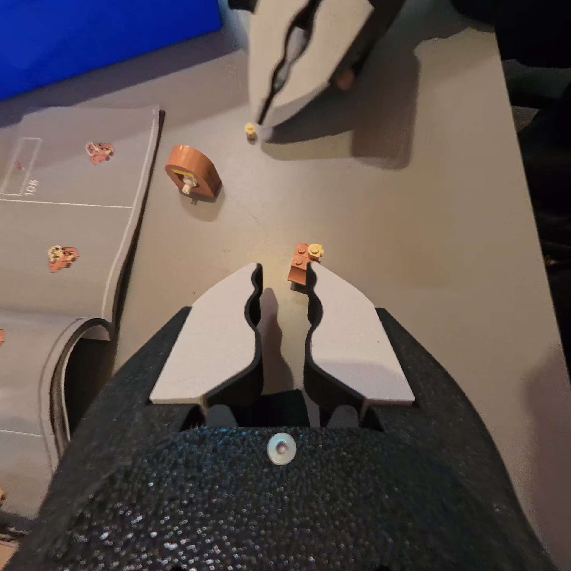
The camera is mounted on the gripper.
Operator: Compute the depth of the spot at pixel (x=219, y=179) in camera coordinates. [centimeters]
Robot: about 18.8 cm
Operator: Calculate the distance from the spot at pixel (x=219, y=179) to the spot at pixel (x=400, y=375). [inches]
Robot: about 7.2 in
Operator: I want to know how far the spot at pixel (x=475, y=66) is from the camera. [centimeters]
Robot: about 20.6 cm
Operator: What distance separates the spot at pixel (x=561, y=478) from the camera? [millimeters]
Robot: about 140 mm
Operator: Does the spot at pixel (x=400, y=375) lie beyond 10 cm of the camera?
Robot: no
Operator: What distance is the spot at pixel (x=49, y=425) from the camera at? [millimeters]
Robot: about 131 mm
